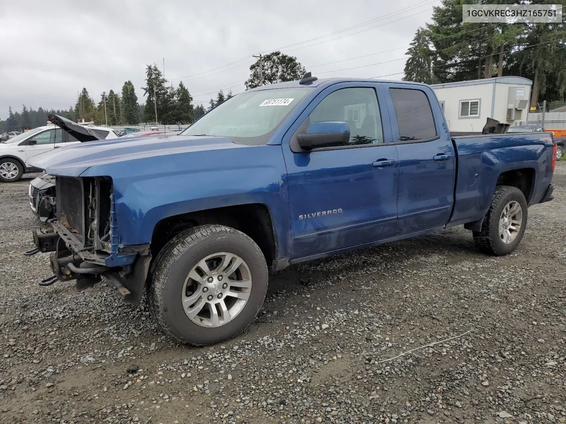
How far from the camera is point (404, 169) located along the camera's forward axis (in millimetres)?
3834

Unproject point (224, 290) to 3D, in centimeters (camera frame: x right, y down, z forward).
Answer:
(-42, 56, 296)

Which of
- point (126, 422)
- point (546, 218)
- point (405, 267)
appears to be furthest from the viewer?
point (546, 218)

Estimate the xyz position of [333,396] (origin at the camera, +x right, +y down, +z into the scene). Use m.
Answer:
(0.29, 1.08, 2.44)

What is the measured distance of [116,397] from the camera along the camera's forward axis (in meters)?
2.43

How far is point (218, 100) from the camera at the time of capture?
7425 cm

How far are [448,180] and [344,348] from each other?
86.4 inches

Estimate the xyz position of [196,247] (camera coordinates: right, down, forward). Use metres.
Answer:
(-0.57, 0.24, 2.77)

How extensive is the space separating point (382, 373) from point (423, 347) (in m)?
0.48

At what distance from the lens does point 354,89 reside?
147 inches

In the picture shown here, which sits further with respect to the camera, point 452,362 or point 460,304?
point 460,304

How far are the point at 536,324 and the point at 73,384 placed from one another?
11.1 feet

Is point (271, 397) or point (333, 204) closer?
point (271, 397)

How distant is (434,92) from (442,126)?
459 millimetres

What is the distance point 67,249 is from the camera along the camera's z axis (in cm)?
336

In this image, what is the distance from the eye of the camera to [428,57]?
50.9 meters

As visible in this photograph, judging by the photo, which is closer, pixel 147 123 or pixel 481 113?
pixel 481 113

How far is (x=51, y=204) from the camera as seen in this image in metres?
3.64

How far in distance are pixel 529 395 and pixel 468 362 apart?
15.7 inches

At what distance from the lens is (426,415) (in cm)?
228

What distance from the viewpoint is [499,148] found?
4.64m

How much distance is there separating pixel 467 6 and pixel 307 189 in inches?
1702

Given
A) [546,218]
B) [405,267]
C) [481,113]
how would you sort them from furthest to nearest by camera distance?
[481,113] > [546,218] > [405,267]
